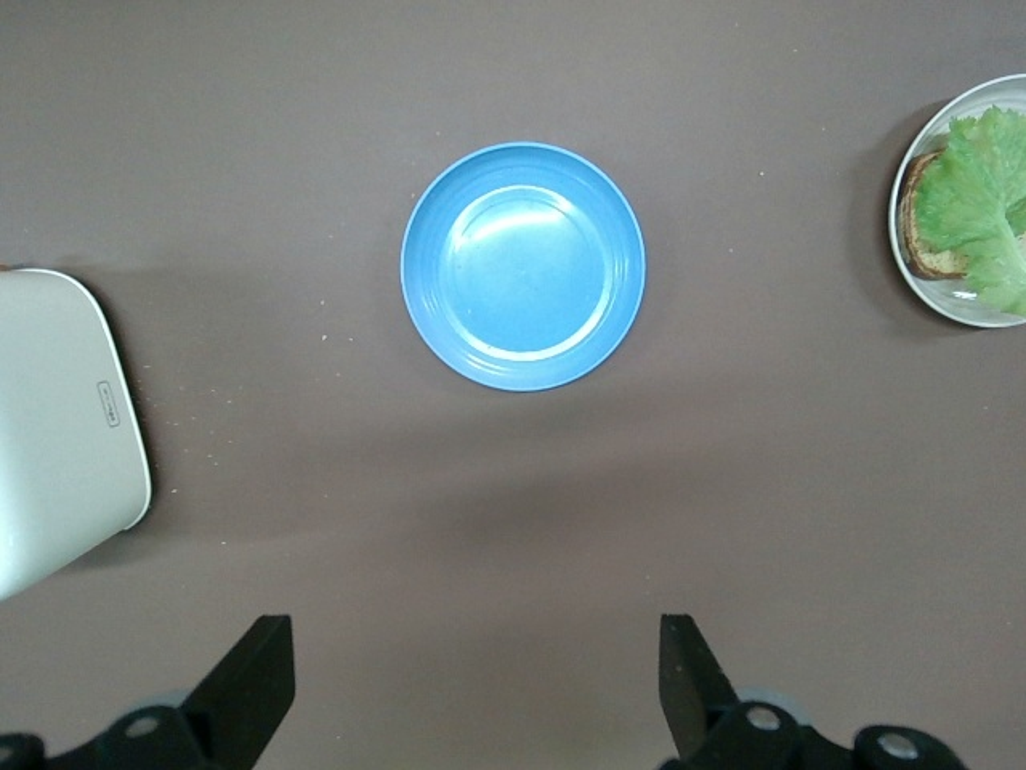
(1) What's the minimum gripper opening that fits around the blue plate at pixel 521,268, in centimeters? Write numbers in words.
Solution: Twenty centimetres
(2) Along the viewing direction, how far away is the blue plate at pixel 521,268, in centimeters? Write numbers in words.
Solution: Fifty-two centimetres
